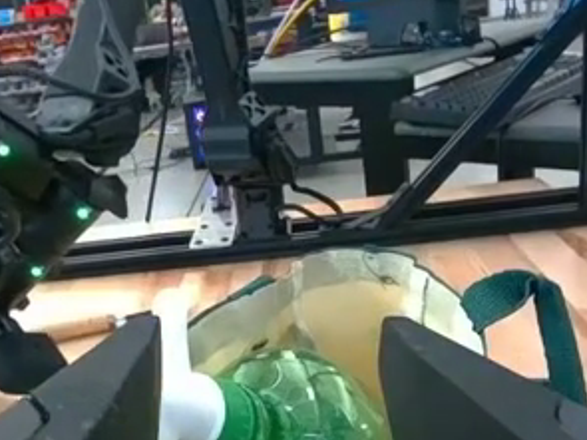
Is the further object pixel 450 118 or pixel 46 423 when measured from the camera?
pixel 450 118

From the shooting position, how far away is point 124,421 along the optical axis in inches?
3.00

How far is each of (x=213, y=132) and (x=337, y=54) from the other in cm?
63.2

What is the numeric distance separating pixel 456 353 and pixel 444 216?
694 millimetres

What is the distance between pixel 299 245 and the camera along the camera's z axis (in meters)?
0.726

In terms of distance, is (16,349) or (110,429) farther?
(16,349)

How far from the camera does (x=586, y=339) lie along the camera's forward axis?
1.689ft

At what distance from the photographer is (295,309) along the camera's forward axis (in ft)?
1.083

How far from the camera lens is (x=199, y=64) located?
2.139ft

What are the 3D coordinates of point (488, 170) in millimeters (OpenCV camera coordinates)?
(261, -67, 917)

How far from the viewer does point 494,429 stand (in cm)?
7.4

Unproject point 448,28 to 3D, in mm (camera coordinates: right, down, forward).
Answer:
(264, -331, 1163)

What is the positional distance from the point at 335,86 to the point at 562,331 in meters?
0.827

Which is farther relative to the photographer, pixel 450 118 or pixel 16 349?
pixel 450 118

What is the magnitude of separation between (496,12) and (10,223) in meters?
1.166

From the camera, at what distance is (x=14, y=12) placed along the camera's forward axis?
492.8 centimetres

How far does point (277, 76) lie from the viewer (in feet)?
3.672

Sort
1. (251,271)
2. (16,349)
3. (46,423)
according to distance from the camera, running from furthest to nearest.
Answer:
(251,271), (16,349), (46,423)

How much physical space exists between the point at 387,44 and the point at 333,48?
0.474ft

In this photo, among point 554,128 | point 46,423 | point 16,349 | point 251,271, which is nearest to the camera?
point 46,423

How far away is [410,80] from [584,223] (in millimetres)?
366

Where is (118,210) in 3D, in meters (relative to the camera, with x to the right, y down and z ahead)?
(-0.137, -0.008, 0.489)

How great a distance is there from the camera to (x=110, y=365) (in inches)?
3.23
